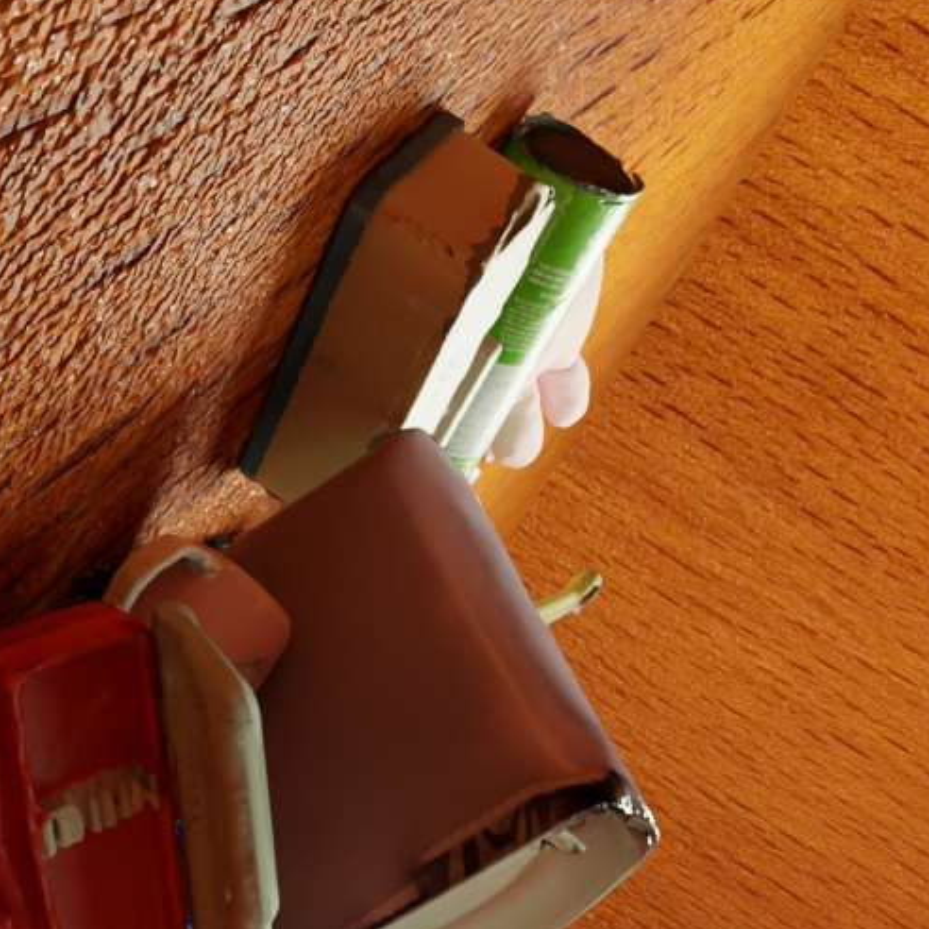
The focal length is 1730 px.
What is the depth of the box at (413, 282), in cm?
71.0
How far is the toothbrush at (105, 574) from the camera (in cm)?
71.5
